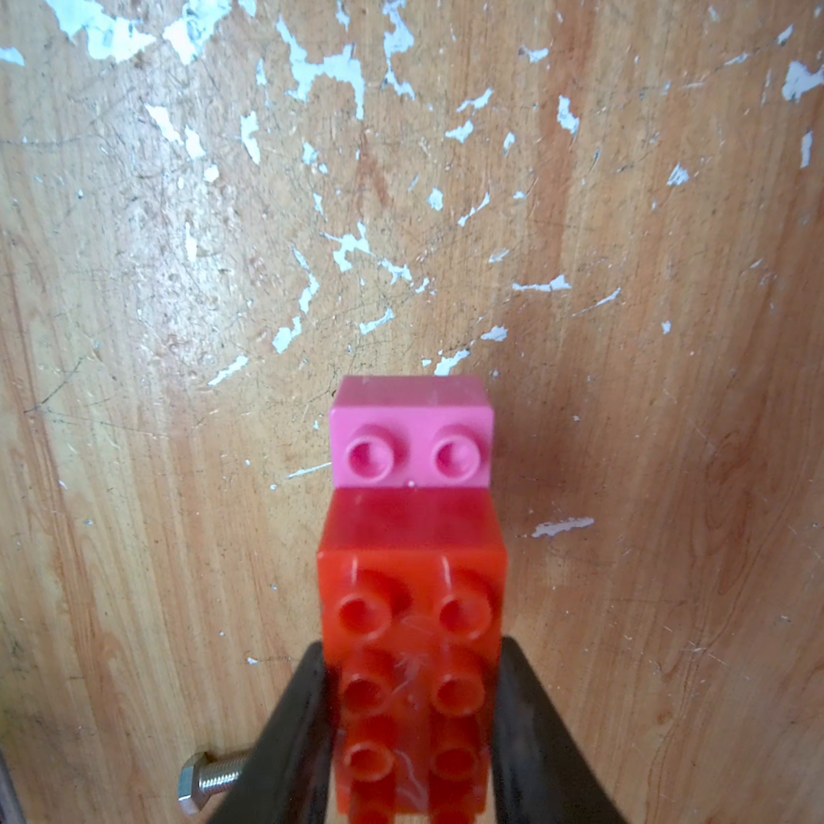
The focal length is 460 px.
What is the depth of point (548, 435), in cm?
18.3
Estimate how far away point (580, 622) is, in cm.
21.6
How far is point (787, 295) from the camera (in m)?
0.163
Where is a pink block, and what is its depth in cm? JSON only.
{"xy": [410, 427], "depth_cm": 9.3}
